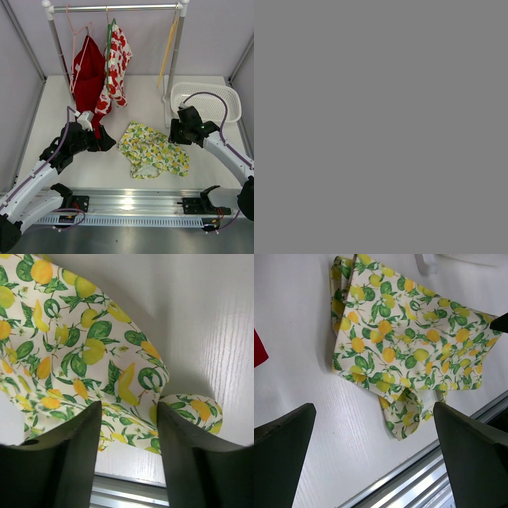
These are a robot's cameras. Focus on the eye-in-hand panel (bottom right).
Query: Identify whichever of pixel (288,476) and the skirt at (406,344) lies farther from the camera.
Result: the skirt at (406,344)
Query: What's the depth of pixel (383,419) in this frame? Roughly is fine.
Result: 34 centimeters
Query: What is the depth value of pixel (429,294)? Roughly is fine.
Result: 35 centimeters
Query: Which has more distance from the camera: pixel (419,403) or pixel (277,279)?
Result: pixel (419,403)
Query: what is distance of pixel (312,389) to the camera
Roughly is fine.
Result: 28 centimeters
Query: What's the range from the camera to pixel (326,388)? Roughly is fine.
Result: 29 centimeters
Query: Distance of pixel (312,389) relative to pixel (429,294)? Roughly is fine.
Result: 25 centimeters
